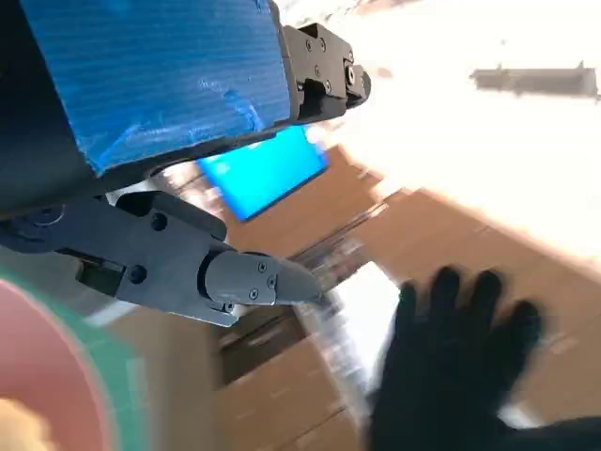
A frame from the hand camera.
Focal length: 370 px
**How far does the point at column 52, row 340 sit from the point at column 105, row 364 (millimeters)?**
Approximately 240 millimetres.

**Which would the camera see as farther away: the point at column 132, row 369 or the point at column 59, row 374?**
The point at column 132, row 369.

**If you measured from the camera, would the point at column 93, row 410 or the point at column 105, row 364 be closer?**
The point at column 93, row 410 is closer to the camera.

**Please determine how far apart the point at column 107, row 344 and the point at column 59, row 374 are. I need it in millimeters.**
Somewhere around 264 millimetres.

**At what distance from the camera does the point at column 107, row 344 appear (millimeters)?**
That's 509 millimetres.

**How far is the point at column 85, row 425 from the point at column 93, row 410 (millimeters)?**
My estimate is 10 millimetres.

